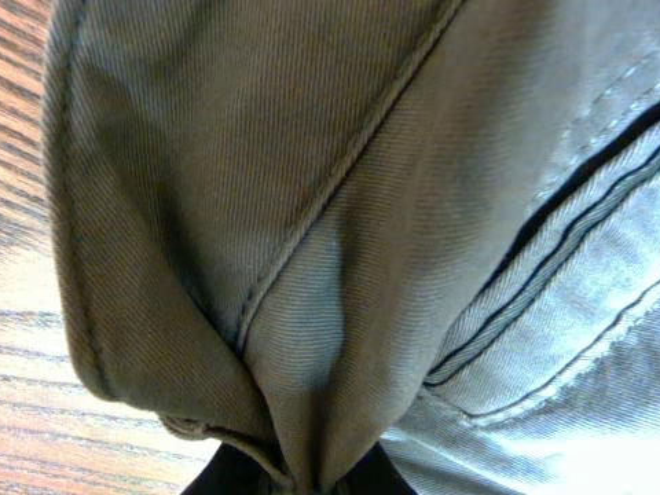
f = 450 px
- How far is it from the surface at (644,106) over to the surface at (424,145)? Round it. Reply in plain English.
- Straight line: 4 cm.
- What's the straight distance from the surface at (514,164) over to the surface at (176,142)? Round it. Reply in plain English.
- About 5 cm, straight-line.
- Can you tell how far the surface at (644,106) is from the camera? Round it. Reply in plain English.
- Looks like 7 cm.
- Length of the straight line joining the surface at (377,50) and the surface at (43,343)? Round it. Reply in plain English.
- They're about 8 cm apart.
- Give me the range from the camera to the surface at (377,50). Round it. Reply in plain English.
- The depth is 6 cm.
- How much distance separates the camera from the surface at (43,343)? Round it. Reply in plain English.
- Approximately 9 cm.
